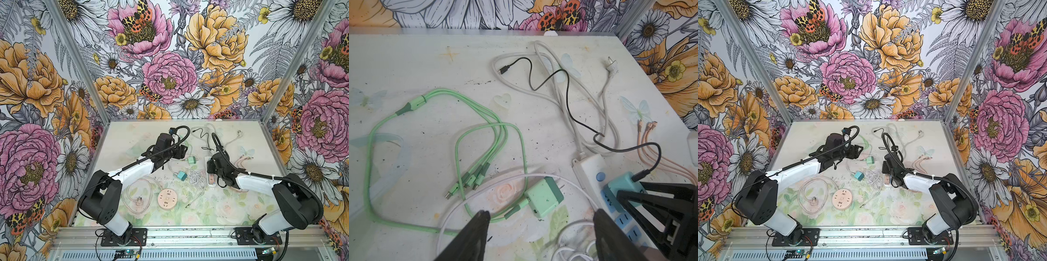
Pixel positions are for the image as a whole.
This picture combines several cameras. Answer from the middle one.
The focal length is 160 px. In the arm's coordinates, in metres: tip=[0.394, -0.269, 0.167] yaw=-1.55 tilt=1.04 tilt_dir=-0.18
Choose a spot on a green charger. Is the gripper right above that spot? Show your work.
Green charger: at (542, 197)
Where the gripper would land: (504, 227)
Offset right in the image ~ 0.044 m
Offset up in the image ~ 0.034 m
Image right, in the arm's axes = (cos(yaw), sin(yaw)) = (cos(-1.55), sin(-1.55)) = (0.021, -1.000)
Image up, in the arm's axes = (-sin(yaw), cos(yaw)) = (1.000, 0.021)
Move = offset right * image right + offset up * image up = 0.044 * (0.021, -1.000) + 0.034 * (1.000, 0.021) = (0.035, -0.043) m
New position = tip + move = (0.394, -0.269) + (0.035, -0.043) = (0.429, -0.312) m
Distance to move = sqrt(0.035**2 + (-0.043)**2) = 0.055 m
Lined up (within 0.02 m)? 0.055 >= 0.02, so no
